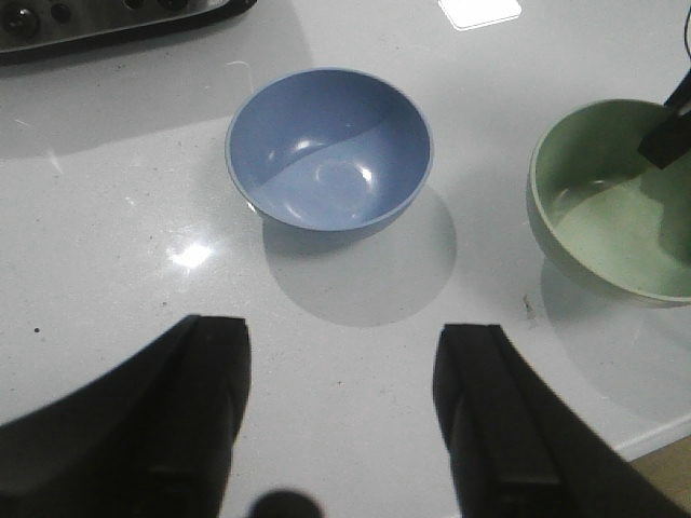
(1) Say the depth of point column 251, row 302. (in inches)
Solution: 13.7 in
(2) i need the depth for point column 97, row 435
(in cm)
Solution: 7.1 cm
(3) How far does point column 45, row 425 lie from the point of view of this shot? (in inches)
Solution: 2.9 in
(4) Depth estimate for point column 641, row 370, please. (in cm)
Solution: 33.0 cm
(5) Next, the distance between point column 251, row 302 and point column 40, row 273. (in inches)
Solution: 5.6 in
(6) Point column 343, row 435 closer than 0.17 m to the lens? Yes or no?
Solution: no
